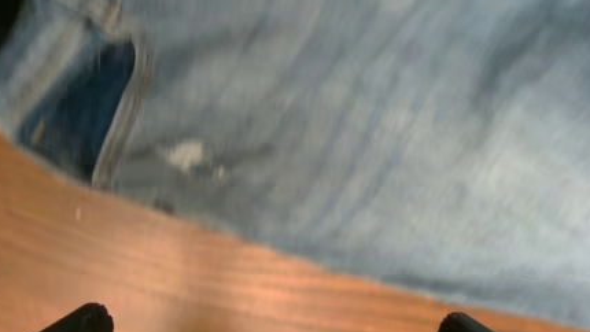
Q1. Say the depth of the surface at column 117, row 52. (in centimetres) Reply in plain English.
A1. Close to 25 cm.

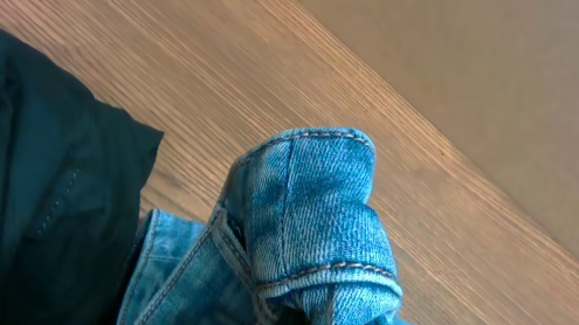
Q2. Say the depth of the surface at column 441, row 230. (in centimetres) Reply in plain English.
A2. Close to 36 cm.

